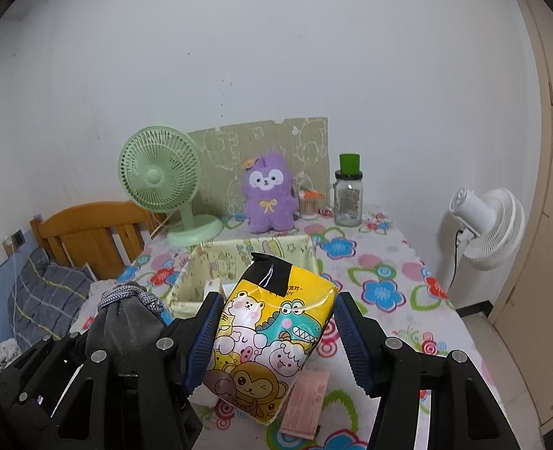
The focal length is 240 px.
Please report the distance between the lens and the floral tablecloth at (380, 292). Tell me briefly.
Answer:
Its depth is about 377 mm.
distance from the yellow cartoon tissue pack at (269, 342) to the surface at (469, 307)? Tell me briefly.
Answer:
approx 1486 mm
So how far away from us is the pink packet at (305, 407) in this picture? Tell me briefly.
Answer:
Estimated at 208 mm.
Along the viewing direction, how far away is the yellow cartoon tissue pack at (269, 342)? Tell me briefly.
Answer:
Somewhere near 91 mm.
Estimate how far from the lens the surface at (384, 344) is. Tell me briefly.
Answer:
Somewhere near 68 mm.
Determine the distance from the pink packet at (305, 407) to the surface at (384, 344). Tell me briefly.
Answer:
About 217 mm.
In three-dimensional space, how far apart are the surface at (447, 282) and the floral tablecloth at (380, 292)? Tell me briefly.
Answer:
I'd say 577 mm.
What is the distance between the camera and the surface at (301, 141)? Tell me briefly.
Answer:
Close to 661 mm.
